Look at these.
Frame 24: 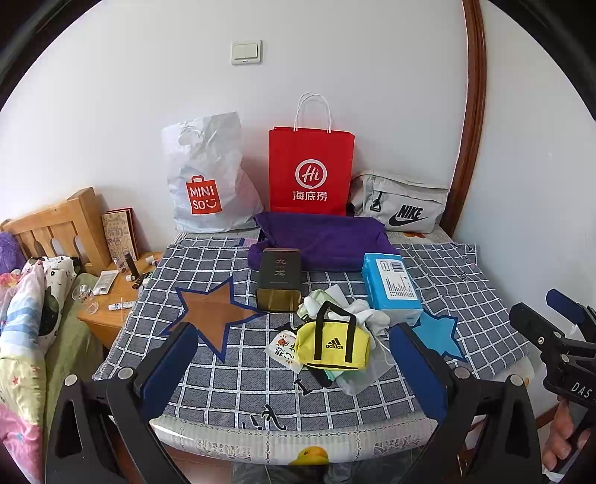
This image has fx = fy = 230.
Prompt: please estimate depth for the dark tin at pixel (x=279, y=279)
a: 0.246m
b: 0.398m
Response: b

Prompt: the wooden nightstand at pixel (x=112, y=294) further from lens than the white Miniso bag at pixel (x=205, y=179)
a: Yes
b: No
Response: a

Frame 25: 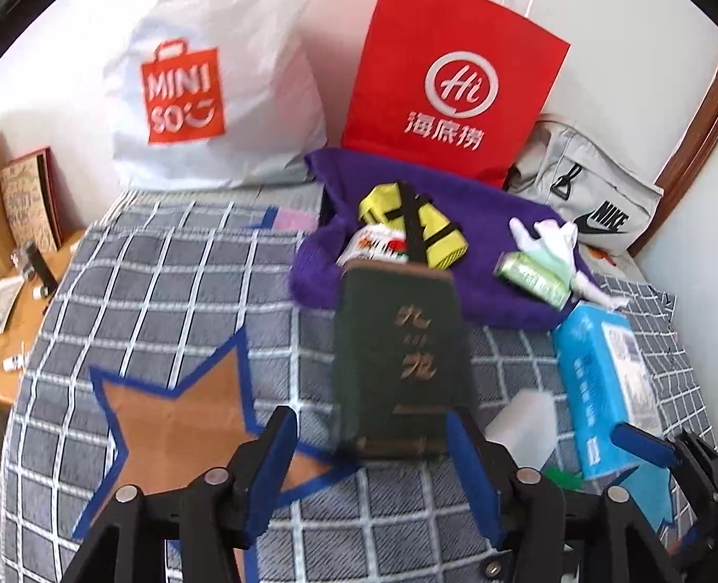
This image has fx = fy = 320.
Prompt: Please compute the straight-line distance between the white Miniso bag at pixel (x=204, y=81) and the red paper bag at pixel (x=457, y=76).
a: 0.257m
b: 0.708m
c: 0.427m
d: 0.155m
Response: a

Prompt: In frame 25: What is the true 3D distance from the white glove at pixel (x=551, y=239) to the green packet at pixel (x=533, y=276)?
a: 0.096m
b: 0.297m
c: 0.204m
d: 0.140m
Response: a

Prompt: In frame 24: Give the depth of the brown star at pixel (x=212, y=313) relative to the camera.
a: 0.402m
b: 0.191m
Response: a

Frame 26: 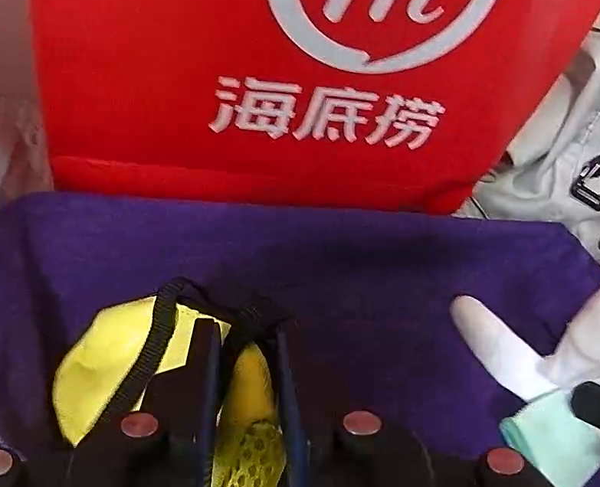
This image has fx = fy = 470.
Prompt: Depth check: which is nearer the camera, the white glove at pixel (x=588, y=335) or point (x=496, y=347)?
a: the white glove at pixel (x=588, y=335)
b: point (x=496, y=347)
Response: a

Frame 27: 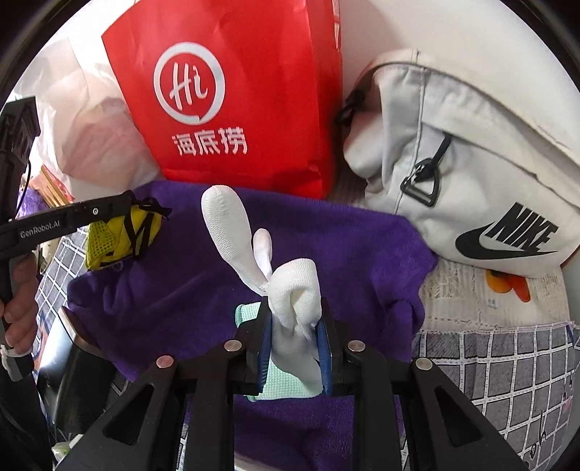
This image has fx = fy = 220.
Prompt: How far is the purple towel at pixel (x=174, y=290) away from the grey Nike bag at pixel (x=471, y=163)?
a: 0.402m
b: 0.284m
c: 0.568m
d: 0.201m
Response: b

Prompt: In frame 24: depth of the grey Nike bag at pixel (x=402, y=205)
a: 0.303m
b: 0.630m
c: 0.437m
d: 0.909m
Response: b

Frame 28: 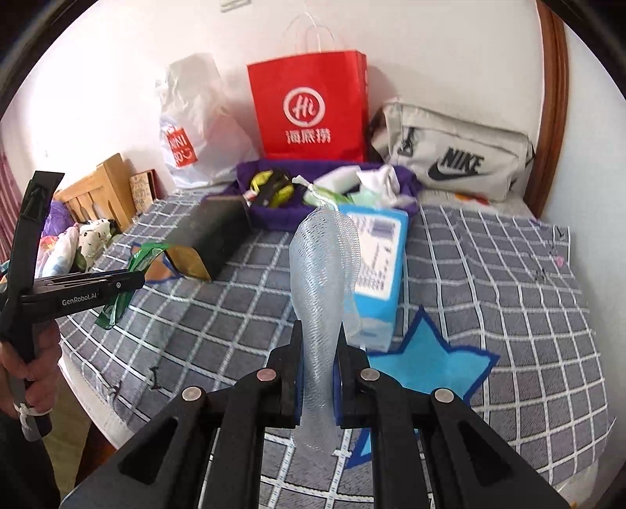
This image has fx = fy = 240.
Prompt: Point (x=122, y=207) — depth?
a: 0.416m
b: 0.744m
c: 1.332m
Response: b

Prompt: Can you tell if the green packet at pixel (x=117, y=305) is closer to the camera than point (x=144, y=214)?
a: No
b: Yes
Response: b

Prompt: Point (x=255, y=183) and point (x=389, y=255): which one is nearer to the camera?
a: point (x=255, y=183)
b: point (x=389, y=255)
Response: b

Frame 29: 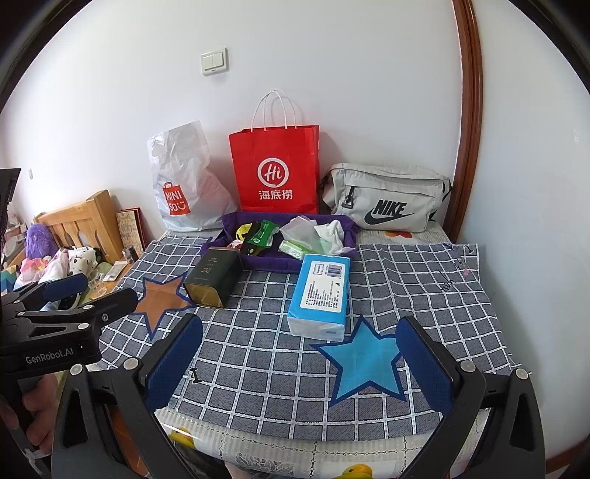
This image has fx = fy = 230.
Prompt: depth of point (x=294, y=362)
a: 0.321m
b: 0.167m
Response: a

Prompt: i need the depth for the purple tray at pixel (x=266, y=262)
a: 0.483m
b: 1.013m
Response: a

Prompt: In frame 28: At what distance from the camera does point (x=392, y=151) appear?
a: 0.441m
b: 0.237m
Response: a

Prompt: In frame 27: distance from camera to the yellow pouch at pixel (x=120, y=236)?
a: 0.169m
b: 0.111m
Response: a

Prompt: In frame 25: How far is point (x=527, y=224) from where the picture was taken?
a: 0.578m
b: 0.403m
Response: b

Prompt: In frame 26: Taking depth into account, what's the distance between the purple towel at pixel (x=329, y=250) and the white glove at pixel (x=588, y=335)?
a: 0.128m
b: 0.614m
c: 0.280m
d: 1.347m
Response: a

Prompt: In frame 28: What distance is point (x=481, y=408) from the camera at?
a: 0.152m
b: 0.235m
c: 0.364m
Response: a

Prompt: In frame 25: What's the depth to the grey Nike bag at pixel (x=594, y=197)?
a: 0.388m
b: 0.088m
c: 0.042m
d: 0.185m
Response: a

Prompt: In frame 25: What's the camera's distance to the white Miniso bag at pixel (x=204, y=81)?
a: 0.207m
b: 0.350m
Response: a

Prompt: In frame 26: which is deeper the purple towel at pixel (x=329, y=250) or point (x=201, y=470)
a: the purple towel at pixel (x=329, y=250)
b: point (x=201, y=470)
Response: a

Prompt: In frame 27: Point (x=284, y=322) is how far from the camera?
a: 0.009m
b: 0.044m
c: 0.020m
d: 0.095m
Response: d

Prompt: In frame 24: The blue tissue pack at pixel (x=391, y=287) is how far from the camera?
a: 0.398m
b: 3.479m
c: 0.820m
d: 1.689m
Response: a

